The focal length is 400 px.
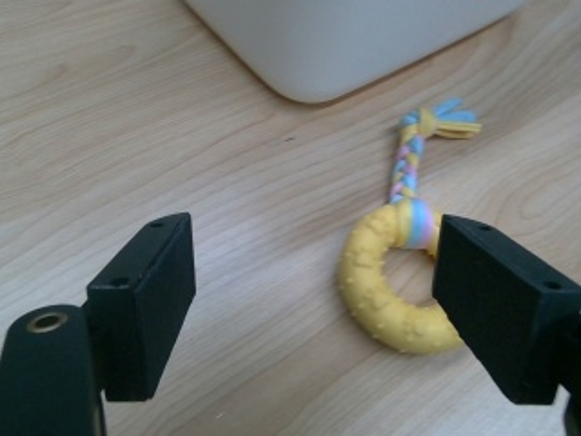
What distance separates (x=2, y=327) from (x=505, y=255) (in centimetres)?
18.4

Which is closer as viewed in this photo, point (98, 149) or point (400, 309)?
point (400, 309)

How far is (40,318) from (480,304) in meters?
0.085

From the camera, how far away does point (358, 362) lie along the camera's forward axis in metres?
0.170

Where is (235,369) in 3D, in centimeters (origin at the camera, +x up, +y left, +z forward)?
(-6.3, 2.3, 16.2)

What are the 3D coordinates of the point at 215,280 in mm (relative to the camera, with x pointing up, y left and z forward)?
(-29, 35, 180)

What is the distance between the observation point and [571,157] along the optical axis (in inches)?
9.82

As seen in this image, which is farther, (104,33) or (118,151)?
(104,33)

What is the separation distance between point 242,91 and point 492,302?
0.200 meters

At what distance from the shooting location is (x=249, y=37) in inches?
8.55

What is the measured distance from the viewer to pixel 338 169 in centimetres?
22.1

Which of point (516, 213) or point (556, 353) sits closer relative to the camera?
point (556, 353)

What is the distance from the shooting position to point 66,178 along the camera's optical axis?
196 millimetres

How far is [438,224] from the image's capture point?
0.612ft

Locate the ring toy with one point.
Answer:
(400,280)

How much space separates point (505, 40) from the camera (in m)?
0.306

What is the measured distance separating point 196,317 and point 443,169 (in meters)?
0.160

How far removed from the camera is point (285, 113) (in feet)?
0.778
